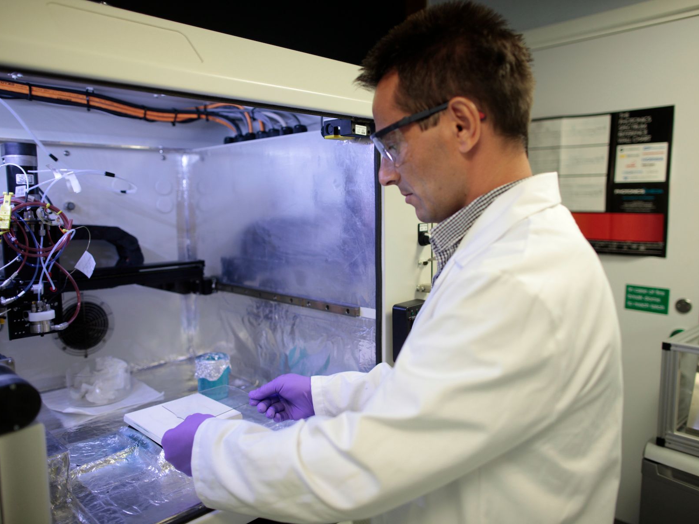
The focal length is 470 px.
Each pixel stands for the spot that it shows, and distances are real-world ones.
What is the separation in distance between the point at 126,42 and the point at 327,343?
94cm

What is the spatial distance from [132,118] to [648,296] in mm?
2006

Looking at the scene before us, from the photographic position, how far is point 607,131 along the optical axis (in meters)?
1.88

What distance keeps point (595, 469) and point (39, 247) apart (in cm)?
122

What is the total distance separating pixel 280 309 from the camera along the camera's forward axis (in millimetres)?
1538

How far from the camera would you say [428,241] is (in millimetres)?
1254

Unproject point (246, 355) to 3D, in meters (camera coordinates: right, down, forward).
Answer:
(-0.36, 0.33, 1.68)

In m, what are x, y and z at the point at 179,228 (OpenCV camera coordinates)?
(-0.64, -0.13, 1.79)

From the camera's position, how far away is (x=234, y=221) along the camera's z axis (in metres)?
1.66

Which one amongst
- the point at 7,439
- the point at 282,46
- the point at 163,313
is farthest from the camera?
the point at 163,313

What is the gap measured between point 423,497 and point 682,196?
161 centimetres

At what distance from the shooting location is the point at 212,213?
5.66 ft

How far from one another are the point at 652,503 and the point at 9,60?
1850 mm

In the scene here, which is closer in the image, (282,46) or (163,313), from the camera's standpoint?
(282,46)

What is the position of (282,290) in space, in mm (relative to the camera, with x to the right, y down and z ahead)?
(-217, 92, 1522)

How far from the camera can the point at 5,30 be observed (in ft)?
2.06

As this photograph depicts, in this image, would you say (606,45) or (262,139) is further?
(606,45)

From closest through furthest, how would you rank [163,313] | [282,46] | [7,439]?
[7,439], [282,46], [163,313]

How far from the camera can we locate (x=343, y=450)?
612 mm

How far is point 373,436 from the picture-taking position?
23.9 inches

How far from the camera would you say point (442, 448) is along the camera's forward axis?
0.60 meters

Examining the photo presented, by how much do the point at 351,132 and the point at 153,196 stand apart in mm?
943

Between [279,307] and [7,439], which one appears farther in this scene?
[279,307]
